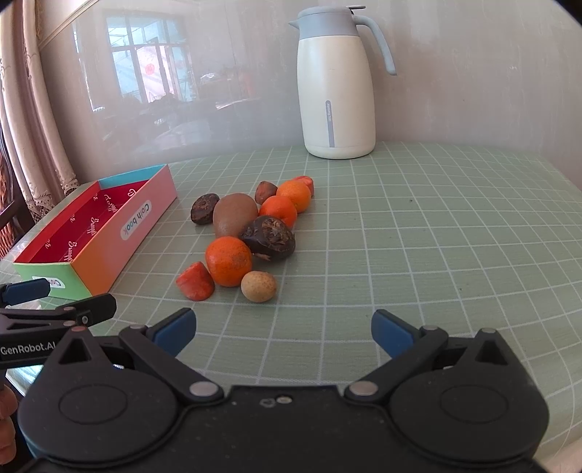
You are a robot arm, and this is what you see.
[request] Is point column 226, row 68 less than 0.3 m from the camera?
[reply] No.
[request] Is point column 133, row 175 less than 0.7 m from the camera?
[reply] Yes.
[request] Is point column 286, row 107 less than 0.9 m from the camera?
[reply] Yes.
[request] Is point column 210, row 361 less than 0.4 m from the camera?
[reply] Yes.
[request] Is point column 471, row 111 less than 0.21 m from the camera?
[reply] No.
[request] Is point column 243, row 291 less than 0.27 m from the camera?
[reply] Yes.
